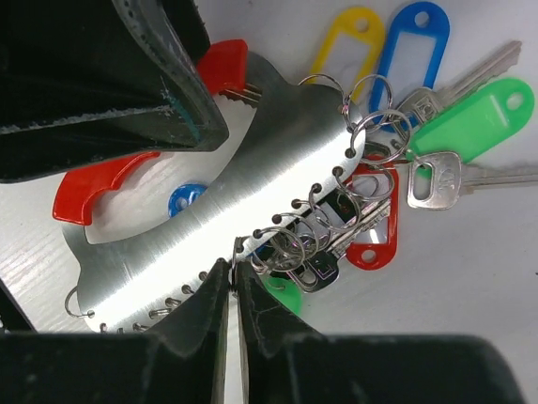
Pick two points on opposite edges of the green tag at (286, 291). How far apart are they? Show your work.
Actual size ≈ 1.9 cm
Edges: (269, 277), (301, 304)
Size in the image = √((301 − 269)² + (304 − 277)²) = 42 px
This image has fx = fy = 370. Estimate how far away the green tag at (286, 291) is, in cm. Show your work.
Distance = focal length × actual size / size in the image = 370 × 1.9 / 42 = 16.7 cm
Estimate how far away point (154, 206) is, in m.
0.175
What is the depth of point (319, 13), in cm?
14.7
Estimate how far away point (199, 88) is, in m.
0.098
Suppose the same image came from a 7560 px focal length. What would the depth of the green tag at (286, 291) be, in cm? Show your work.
Distance = focal length × actual size / size in the image = 7560 × 1.9 / 42 = 342.0 cm
